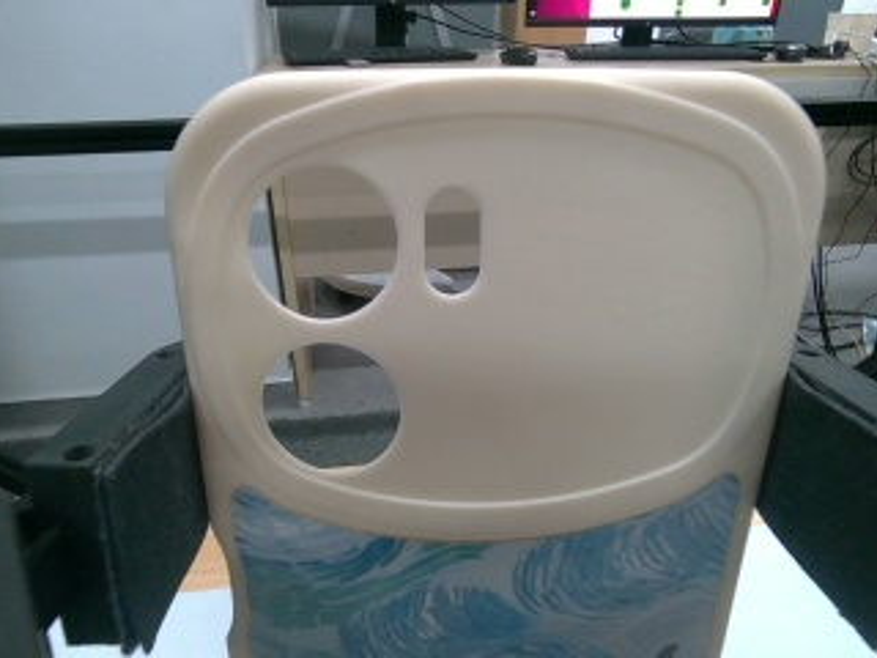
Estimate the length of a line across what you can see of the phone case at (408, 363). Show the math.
Real size ≈ 7.8 cm
Edges: (187, 363), (787, 363)
Apparent size = 787 − 187 = 600 px
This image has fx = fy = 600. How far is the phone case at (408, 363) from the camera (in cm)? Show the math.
Distance from the camera = focal length × real size ÷ apparent size = 600 × 7.8 ÷ 600 = 7.8 cm
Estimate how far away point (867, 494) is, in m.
0.069
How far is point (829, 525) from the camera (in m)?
0.075
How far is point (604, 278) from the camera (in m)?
0.072
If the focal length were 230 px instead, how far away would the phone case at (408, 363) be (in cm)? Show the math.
Distance from the camera = focal length × real size ÷ apparent size = 230 × 7.8 ÷ 600 = 3.0 cm
